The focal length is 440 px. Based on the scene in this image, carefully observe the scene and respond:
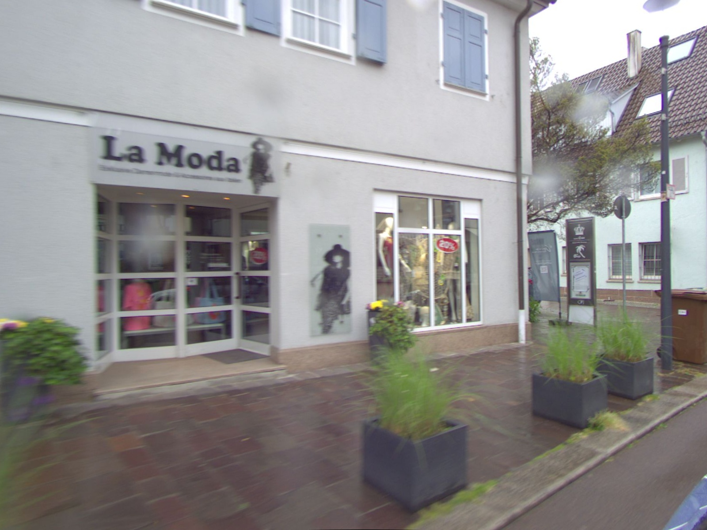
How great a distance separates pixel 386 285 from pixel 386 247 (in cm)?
58

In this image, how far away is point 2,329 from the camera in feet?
12.9

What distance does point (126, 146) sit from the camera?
4.93 meters

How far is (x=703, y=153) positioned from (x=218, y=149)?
57.6 ft

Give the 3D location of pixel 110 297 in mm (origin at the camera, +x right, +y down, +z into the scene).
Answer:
(-3313, 425, 6103)

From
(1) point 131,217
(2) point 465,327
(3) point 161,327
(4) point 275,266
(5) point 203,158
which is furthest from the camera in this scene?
(1) point 131,217

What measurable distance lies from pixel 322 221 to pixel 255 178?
3.52 ft

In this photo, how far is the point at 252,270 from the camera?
7.13m

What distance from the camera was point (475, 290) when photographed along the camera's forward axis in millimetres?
7965

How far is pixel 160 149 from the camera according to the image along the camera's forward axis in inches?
200

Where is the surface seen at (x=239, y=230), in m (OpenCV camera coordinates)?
(-1.78, -0.53, 6.94)

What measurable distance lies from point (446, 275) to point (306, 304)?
2.89m

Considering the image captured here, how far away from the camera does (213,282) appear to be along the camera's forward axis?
857 cm

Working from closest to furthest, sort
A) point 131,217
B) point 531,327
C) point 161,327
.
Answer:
1. point 161,327
2. point 531,327
3. point 131,217

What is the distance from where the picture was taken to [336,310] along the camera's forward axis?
6217 millimetres

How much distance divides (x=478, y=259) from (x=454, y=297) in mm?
835

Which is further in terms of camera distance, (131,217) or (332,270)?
(131,217)

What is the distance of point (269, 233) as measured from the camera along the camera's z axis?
631 cm

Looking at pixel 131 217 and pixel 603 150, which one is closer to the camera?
pixel 603 150

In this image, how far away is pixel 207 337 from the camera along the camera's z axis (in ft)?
26.8

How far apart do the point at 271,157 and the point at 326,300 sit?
1999 mm

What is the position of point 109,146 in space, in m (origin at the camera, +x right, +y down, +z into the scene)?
(-2.63, -1.23, 4.81)

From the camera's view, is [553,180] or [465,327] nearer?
[465,327]
